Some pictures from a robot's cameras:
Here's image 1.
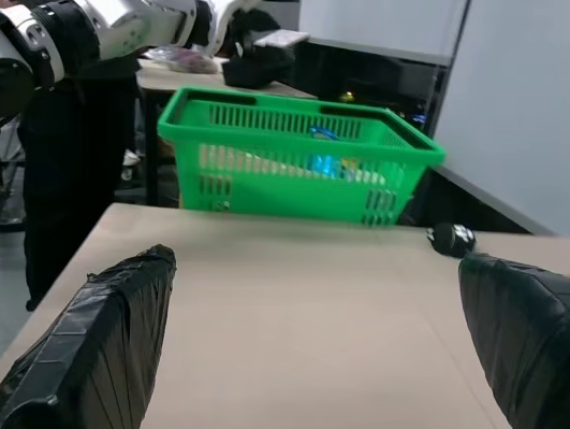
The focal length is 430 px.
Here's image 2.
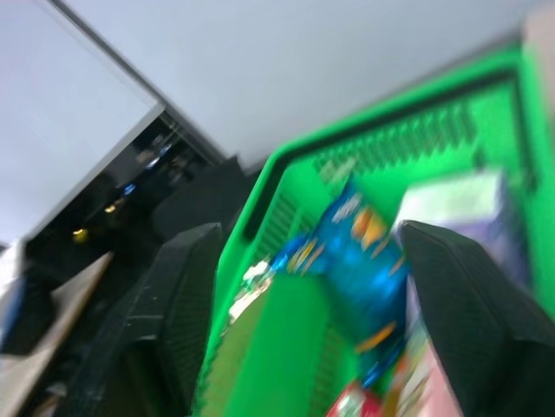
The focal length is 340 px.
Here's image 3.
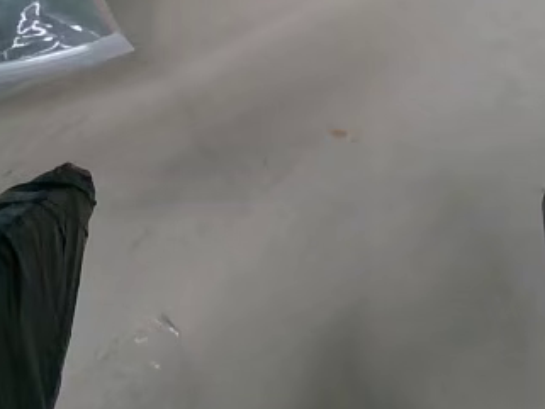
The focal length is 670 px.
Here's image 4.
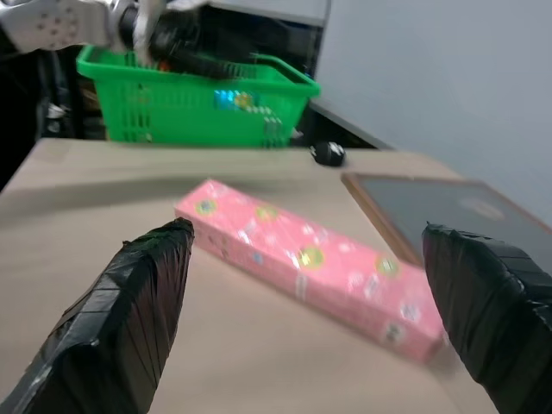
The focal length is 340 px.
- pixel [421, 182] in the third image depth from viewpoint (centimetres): 17.1
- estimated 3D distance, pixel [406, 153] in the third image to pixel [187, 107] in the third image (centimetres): 6.5
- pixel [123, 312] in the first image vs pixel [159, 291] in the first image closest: pixel [123, 312] in the first image
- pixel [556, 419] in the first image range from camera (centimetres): 6.6
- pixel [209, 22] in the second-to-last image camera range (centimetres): 21.5
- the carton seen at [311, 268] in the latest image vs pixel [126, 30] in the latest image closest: carton seen at [311, 268] in the latest image
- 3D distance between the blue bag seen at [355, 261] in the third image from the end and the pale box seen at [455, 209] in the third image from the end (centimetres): 9.9
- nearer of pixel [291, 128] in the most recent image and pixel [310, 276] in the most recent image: pixel [310, 276] in the most recent image
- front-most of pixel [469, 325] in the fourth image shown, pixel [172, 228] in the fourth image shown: pixel [469, 325] in the fourth image shown
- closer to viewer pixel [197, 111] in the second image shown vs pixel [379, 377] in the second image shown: pixel [379, 377] in the second image shown
